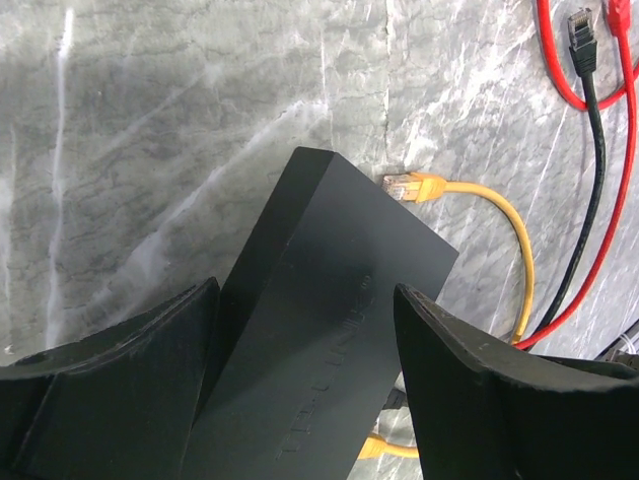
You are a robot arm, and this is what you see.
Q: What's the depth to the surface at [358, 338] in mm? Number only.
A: 172
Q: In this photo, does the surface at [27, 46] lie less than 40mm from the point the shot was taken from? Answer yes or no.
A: no
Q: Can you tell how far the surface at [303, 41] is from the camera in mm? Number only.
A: 149
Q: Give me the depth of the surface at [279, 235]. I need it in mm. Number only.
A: 141
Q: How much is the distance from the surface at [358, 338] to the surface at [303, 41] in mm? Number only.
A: 122
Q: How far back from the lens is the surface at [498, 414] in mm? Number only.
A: 62
